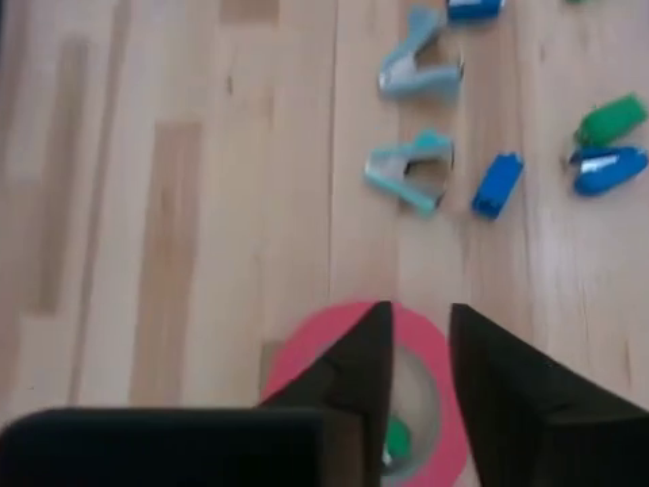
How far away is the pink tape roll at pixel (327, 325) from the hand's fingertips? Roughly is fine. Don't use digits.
one hundred fifty millimetres
